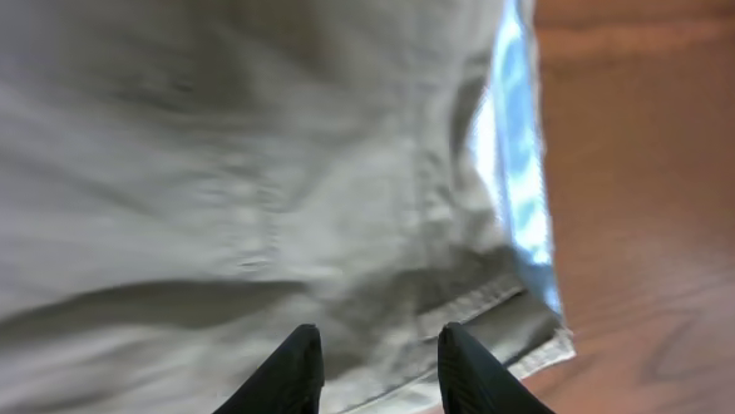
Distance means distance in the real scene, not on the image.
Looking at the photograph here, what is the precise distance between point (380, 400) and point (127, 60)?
200 mm

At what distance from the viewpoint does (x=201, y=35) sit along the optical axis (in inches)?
6.29

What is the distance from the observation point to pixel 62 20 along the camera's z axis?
14.8 cm

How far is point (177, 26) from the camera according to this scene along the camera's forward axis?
0.157 metres

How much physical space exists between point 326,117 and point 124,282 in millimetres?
112

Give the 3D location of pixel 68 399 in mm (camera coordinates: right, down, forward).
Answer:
(-131, 85, 182)

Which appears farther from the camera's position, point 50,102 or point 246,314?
point 246,314

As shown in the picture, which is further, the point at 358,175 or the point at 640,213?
the point at 640,213

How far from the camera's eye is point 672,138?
0.762ft

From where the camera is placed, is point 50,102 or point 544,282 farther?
point 544,282

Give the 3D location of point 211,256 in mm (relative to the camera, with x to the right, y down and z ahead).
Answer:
(-69, 22, 182)

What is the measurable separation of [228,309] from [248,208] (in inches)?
1.92

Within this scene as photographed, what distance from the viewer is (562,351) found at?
245mm

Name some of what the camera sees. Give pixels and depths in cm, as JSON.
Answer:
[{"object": "shorts", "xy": [227, 163], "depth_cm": 17.4}]

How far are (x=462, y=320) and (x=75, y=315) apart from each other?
0.600 feet

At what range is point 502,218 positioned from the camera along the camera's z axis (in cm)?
21.6

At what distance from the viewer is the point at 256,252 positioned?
0.187 meters

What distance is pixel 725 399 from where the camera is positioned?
31.0 cm
